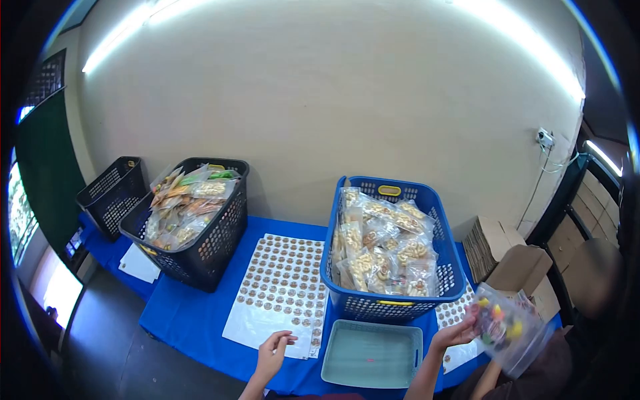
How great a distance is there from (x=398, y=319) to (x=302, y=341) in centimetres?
34.0

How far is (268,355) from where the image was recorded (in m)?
0.32

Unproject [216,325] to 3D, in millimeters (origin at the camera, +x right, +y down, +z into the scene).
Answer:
(-401, 456, 584)

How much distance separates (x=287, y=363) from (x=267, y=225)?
0.73 meters

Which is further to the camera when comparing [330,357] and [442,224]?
[442,224]

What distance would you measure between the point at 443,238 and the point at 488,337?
0.54 meters

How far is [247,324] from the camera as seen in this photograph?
0.61 m

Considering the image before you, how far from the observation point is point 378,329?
23.63 inches

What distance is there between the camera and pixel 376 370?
504 mm

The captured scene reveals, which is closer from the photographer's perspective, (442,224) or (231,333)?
(231,333)

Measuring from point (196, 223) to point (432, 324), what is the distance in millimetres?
986

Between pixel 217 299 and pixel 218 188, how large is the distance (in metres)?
0.47

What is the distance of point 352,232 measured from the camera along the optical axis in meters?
0.68

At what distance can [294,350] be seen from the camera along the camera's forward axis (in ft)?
1.82

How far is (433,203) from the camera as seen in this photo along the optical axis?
807 millimetres

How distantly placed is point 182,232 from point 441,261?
0.95 metres

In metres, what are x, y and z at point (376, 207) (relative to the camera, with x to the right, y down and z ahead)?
(0.209, 0.019, 0.794)

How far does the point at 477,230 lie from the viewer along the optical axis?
88.0 cm

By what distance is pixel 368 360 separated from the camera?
0.53m

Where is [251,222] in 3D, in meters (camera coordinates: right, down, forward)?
(-0.408, 0.107, 1.112)
